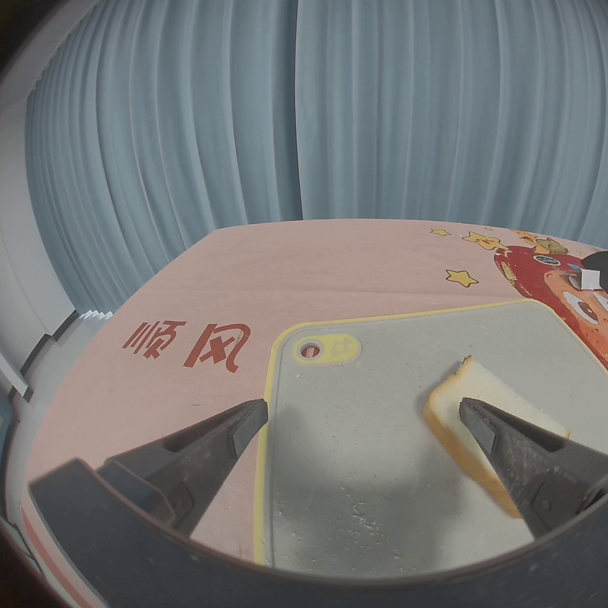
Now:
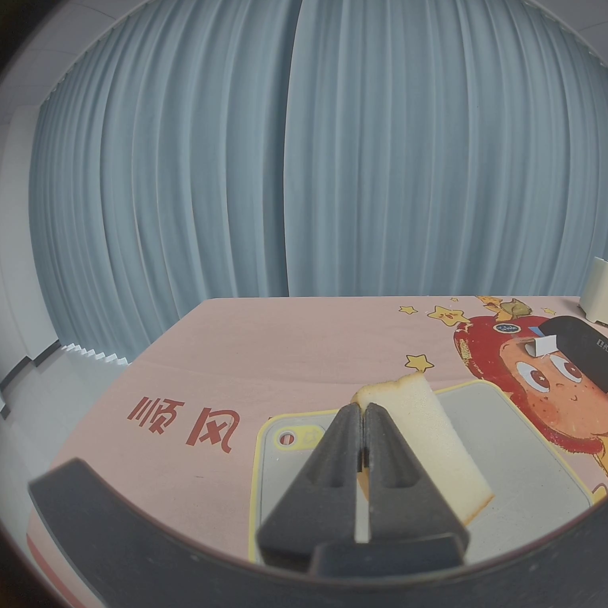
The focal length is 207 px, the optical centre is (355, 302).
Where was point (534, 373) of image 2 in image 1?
[581, 304]
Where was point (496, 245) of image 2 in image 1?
[526, 188]
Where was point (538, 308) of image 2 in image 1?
[573, 250]
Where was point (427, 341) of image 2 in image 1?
[467, 259]
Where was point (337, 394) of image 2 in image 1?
[371, 302]
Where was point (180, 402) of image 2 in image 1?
[181, 322]
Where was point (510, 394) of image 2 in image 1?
[563, 318]
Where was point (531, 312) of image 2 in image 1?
[568, 252]
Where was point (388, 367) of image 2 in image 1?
[428, 279]
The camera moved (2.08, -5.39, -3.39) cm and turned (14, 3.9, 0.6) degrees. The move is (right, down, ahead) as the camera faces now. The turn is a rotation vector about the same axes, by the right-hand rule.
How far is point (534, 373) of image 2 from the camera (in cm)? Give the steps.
Match in image 1: (581, 304)
Lens distortion: too large to triangulate
Estimated depth ~ 22.2 cm
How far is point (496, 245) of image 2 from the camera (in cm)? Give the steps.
Match in image 1: (526, 188)
Lens distortion: too large to triangulate
Estimated depth ~ 92.3 cm
